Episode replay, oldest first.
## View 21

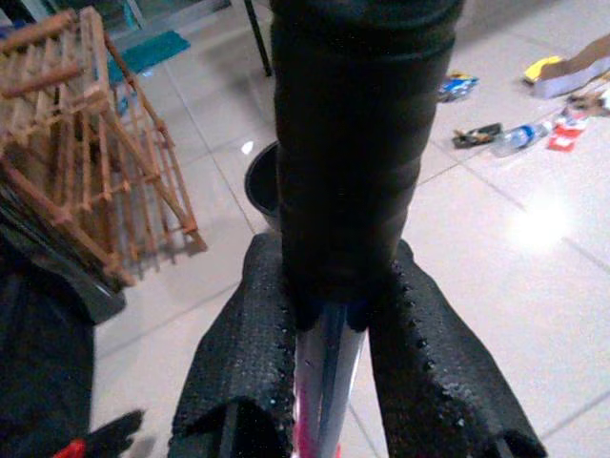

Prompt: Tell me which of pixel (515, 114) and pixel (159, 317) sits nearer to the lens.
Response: pixel (159, 317)

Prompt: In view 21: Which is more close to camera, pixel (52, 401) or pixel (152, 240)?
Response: pixel (52, 401)

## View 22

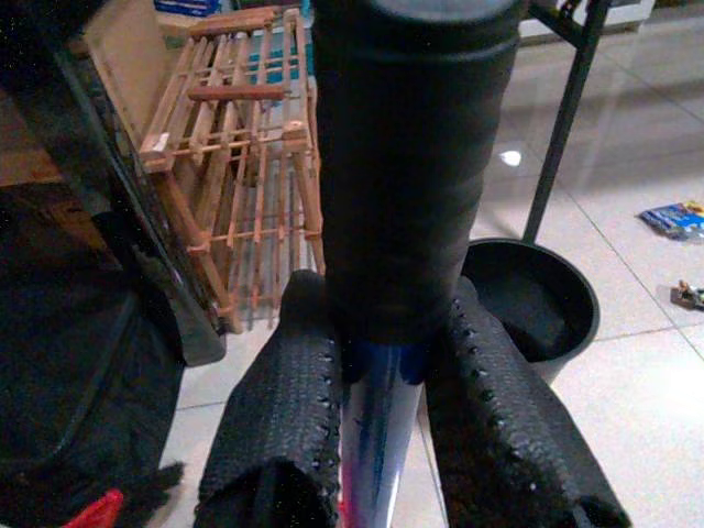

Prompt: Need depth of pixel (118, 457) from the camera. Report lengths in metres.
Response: 0.670

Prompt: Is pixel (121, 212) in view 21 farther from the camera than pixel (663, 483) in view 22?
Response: yes

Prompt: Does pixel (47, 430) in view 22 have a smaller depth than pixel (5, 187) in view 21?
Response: yes

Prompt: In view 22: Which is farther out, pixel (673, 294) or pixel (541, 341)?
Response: pixel (673, 294)

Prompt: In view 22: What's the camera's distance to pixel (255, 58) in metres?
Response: 0.886

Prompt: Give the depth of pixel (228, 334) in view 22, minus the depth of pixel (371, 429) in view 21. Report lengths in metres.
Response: 0.316

